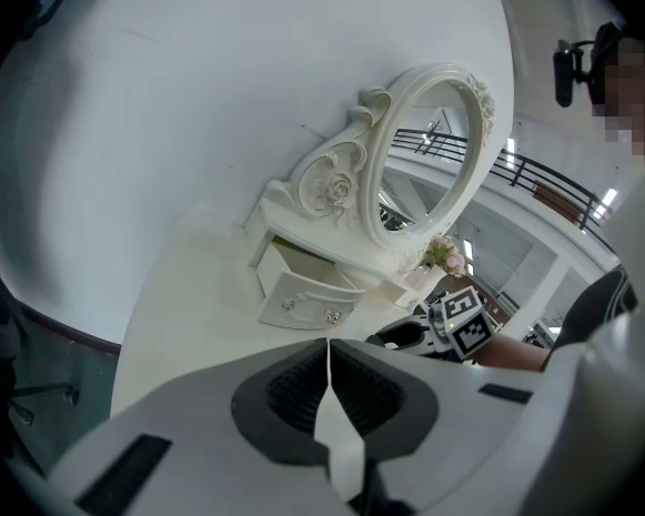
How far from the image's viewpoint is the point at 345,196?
0.35 meters

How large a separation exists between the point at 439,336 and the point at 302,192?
361mm

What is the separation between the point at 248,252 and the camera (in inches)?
11.31

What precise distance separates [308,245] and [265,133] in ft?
0.77

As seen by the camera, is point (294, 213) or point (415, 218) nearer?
point (294, 213)

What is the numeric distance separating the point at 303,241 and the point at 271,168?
0.19 m

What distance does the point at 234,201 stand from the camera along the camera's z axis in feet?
1.03

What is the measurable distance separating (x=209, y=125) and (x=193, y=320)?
31.6 cm

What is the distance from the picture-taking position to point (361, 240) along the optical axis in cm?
48.2

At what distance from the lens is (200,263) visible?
0.20 metres

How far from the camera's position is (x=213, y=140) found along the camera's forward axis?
0.24 m

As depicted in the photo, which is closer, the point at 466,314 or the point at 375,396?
the point at 375,396

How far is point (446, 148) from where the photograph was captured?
318.8 cm

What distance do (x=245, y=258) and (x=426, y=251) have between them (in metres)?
0.75

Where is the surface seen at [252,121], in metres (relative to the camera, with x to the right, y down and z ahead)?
(-0.131, -0.252, 0.245)

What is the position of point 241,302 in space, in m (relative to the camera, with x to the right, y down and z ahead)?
(-0.105, 0.058, 0.203)

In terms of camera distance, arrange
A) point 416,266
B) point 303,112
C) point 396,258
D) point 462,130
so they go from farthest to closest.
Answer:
point 462,130 → point 416,266 → point 396,258 → point 303,112

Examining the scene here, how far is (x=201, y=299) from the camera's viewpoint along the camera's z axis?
6.55 inches

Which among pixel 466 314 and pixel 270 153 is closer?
pixel 466 314

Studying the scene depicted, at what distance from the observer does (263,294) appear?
23.9 centimetres

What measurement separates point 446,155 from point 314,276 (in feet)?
16.37

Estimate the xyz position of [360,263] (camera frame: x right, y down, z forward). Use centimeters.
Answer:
(8.3, 1.2, 36.3)

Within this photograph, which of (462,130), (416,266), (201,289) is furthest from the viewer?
(462,130)
